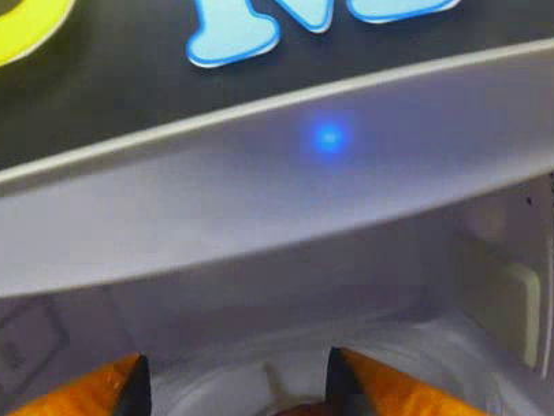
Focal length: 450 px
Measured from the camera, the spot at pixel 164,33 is 0.467 m away.
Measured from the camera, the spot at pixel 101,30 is 0.463 m away.
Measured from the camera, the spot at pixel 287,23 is 0.471 m away.
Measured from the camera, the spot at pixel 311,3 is 0.463 m away.
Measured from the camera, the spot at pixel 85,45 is 0.464 m away.
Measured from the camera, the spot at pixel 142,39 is 0.467 m away.
